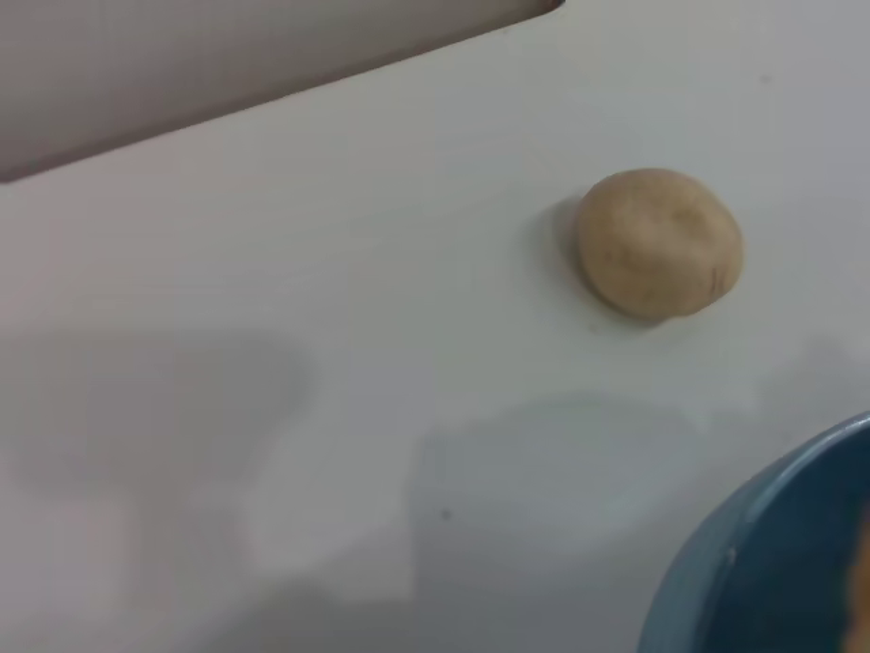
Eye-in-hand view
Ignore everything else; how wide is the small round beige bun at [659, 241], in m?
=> 0.059m
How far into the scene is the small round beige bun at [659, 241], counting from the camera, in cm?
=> 30.4cm
